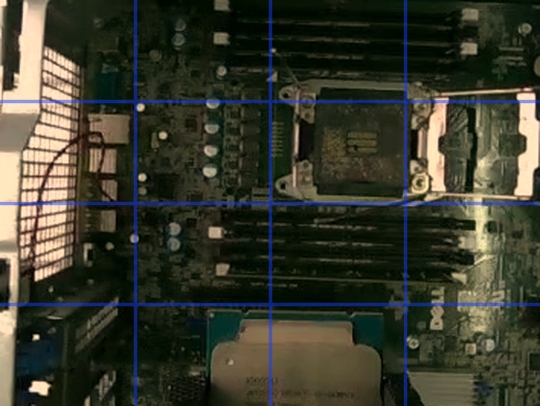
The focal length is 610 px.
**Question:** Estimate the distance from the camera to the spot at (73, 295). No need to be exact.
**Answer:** About 306 millimetres

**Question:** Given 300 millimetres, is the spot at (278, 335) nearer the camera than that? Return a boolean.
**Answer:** True

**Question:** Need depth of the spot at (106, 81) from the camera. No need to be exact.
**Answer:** About 359 millimetres

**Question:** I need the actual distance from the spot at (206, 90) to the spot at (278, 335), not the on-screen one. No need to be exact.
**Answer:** About 240 millimetres

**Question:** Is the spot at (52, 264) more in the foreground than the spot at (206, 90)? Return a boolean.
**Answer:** True

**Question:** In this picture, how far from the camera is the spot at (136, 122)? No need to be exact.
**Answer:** About 369 millimetres

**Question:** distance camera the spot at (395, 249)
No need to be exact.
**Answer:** About 373 millimetres

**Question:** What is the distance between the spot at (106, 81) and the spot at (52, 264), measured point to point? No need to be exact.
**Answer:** About 118 millimetres

